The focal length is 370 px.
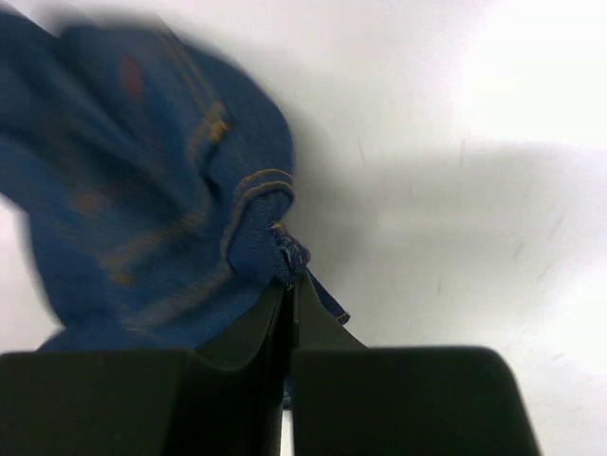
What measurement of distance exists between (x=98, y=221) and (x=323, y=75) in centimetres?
16.7

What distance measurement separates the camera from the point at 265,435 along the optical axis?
65 mm

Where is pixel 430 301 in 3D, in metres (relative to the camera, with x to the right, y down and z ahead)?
(0.074, 0.042, 0.222)

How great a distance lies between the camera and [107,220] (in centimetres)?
23.1

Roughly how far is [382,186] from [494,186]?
60mm

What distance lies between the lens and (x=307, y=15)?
0.224m

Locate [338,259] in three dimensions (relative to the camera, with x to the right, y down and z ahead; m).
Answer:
(0.022, 0.019, 0.246)

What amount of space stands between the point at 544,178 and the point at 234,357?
0.180 meters

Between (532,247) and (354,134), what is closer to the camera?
(532,247)

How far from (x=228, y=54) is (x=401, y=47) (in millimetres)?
121

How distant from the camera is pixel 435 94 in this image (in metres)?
0.199

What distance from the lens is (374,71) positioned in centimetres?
21.2

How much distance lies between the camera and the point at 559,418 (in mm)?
199

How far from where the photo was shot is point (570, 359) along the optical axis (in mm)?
191

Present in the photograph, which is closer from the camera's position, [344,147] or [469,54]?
[469,54]

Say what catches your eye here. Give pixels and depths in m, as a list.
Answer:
- trousers (161, 209): 0.226 m

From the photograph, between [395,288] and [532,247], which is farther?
[395,288]

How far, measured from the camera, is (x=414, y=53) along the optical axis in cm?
20.0
